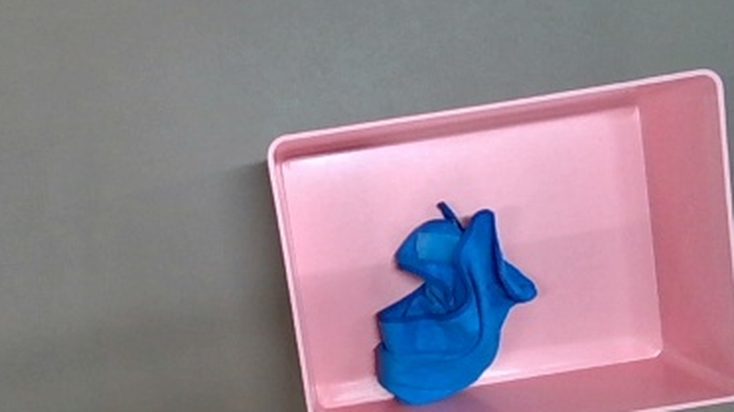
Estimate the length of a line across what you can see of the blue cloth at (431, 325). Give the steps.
True size ≈ 15.7 cm
Edge pixels: (389, 391), (494, 229)
Size in pixels = √((494 - 389)² + (391 - 229)²) = 193 px
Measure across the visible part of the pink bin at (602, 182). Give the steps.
True size ≈ 33.0 cm
Edge pixels: (292, 302), (733, 232)
Size in pixels = √((733 - 292)² + (302 - 232)²) = 447 px
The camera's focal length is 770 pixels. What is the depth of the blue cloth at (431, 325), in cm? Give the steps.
Depth = focal length × true size / size in pixels = 770 × 15.7 / 193 = 62.6 cm
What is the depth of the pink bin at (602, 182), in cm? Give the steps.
Depth = focal length × true size / size in pixels = 770 × 33.0 / 447 = 56.8 cm
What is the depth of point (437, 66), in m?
0.617
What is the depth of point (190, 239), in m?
0.637
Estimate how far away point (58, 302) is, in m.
0.644
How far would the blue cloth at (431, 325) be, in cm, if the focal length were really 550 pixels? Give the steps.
Depth = focal length × true size / size in pixels = 550 × 15.7 / 193 = 44.7 cm
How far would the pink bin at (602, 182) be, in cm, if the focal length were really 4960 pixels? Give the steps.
Depth = focal length × true size / size in pixels = 4960 × 33.0 / 447 = 366.2 cm
